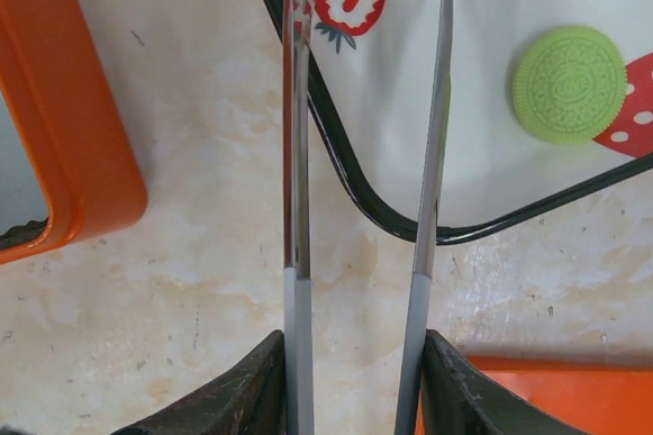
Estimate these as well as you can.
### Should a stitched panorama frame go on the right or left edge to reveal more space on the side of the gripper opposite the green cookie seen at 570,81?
left

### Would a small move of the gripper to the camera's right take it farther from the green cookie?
no

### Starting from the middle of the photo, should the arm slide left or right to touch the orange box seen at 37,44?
left

